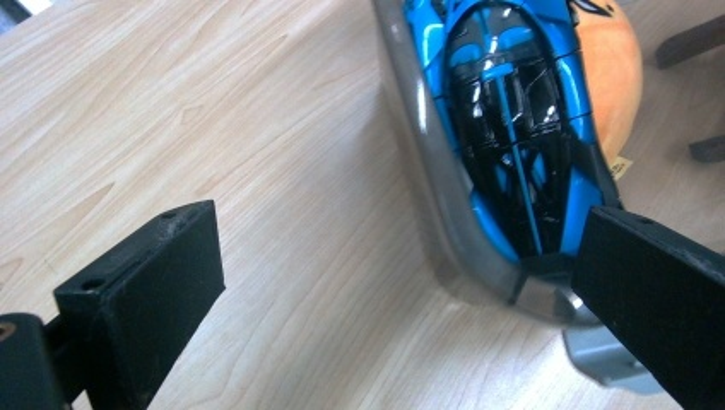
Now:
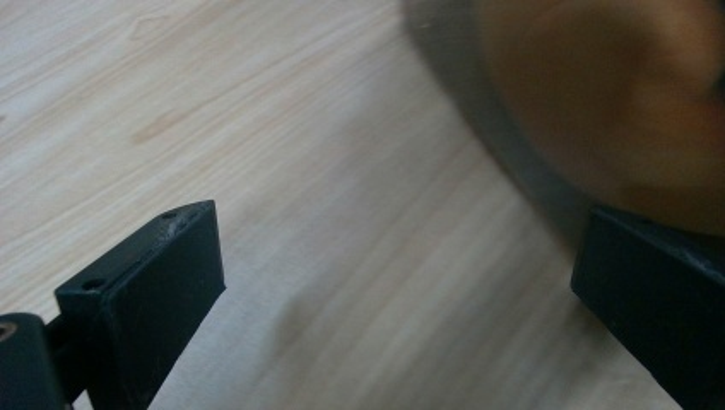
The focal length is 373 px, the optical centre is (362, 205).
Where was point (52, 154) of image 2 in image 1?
[148, 206]
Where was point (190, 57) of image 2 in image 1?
[222, 135]
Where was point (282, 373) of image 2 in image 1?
[297, 317]
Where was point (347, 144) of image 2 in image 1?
[323, 190]
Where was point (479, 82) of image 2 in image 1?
[400, 145]
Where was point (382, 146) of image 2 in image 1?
[343, 190]
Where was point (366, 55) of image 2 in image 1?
[332, 130]
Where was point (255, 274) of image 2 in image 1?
[278, 268]
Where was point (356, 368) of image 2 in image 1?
[334, 312]
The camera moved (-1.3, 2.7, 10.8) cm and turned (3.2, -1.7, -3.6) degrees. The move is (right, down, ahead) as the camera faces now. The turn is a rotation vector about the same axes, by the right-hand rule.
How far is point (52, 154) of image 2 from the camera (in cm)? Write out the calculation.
In image 1: (148, 206)
Lens distortion: small
Without the rotation = (148, 206) rotated by (-3.2, 1.7, 3.6) degrees = (162, 214)
Parallax in x = 162 - 52 = 110 px
Pixels from centre = 162 - 362 = -200 px
Depth = (focal length · move right - pixels from centre · move ahead) / parallax = (373 · (-1.3) - (-200) · 10.8) / 110 = (-484.9 - (-2160)) / 110 = 1675.1 / 110 = 15.2 cm
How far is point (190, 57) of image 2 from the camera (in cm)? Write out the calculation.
In image 1: (222, 135)
Lens distortion: small
Without the rotation = (222, 135) rotated by (-3.2, 1.7, 3.6) degrees = (240, 149)
Parallax in y = 149 - 57 = 92 px
Pixels from centre = 149 - 205 = -56 px
Depth = (focal length · move down - pixels from centre · move ahead) / parallax = (373 · 2.7 - (-56) · 10.8) / 92 = (1007.1 - (-604.8)) / 92 = 1611.9 / 92 = 17.5 cm
